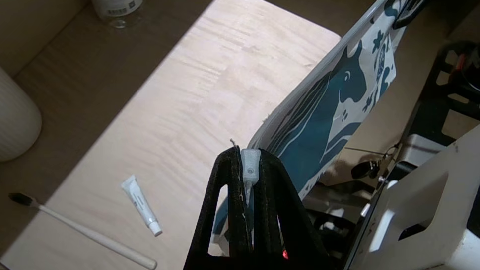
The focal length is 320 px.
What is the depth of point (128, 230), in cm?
35.1
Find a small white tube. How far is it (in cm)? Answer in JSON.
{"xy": [142, 205], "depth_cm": 35.1}
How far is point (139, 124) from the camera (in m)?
0.398
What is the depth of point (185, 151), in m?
0.385
